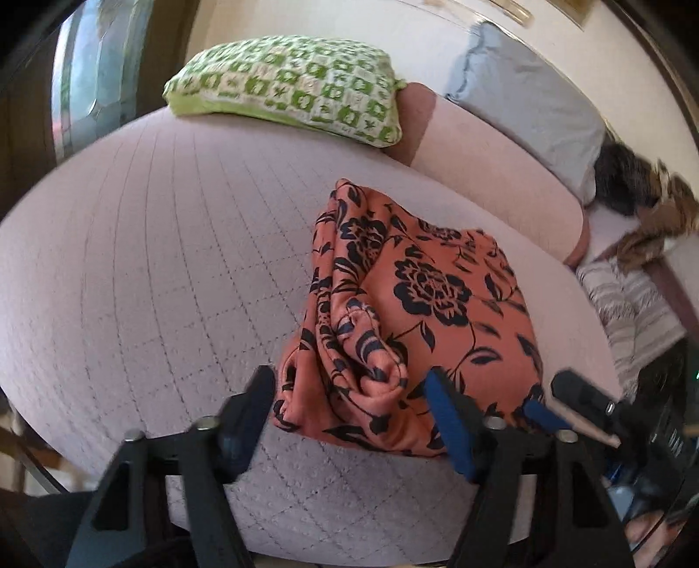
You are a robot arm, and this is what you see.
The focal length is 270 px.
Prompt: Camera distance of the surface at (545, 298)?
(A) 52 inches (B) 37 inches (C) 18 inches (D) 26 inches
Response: C

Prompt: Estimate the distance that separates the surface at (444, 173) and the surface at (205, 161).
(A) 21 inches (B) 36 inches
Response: A

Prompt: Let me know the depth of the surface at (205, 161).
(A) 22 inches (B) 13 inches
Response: B

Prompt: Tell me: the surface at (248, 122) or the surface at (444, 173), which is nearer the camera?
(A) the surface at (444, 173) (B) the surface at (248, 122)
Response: B

